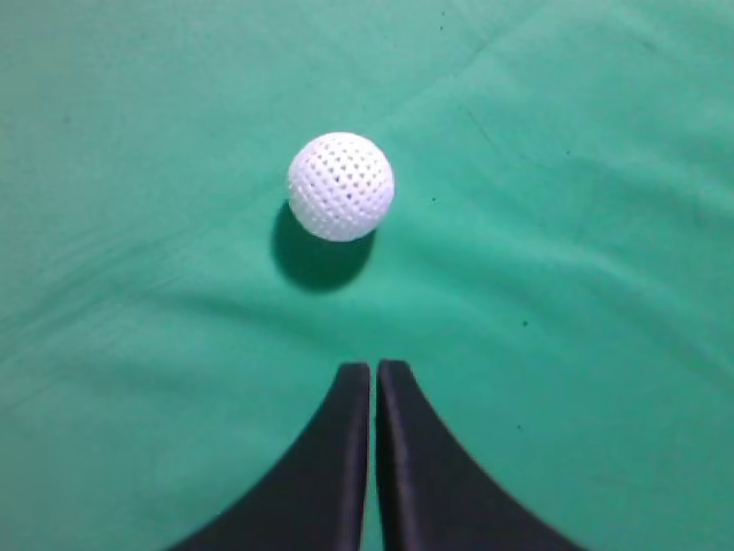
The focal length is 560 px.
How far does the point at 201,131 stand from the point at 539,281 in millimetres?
155

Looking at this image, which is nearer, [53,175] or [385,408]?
[385,408]

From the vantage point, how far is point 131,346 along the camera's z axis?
0.228m

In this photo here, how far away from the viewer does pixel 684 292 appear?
9.58 inches

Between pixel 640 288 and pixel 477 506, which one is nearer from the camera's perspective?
pixel 477 506

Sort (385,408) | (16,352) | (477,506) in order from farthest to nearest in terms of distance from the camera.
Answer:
1. (16,352)
2. (385,408)
3. (477,506)

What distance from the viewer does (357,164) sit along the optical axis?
0.199 m

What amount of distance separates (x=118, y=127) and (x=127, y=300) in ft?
0.231

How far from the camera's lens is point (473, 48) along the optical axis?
0.801ft

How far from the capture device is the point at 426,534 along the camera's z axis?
62 millimetres

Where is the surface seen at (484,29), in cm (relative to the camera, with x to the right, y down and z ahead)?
(5.1, -9.8, 24.5)

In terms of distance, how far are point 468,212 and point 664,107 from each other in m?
0.098

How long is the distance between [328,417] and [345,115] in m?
0.170

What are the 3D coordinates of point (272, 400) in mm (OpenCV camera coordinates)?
(-39, 58, 230)

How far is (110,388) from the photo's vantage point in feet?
0.744

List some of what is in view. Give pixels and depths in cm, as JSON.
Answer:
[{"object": "ball", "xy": [341, 187], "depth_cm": 19.7}, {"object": "table", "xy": [596, 230], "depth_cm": 24.2}]

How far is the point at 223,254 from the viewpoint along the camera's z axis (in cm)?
23.2

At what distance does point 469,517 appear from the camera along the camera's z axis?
67 millimetres
